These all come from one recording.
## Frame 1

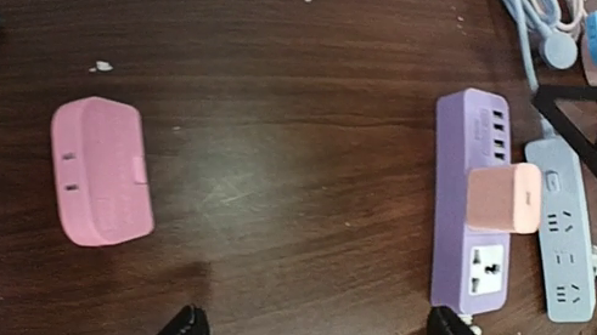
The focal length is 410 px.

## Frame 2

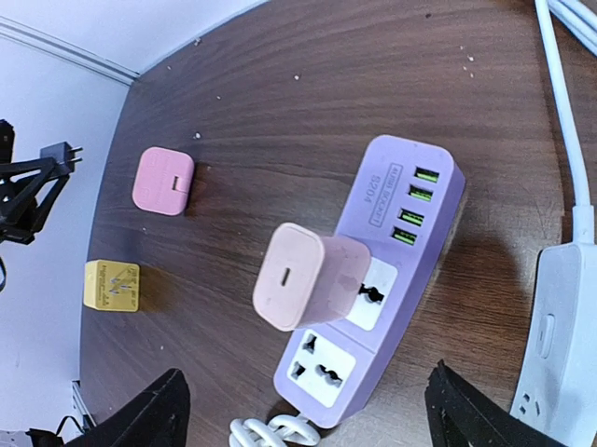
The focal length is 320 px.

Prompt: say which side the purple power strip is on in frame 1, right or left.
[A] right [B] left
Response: A

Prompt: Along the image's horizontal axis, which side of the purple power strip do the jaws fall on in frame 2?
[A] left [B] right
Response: A

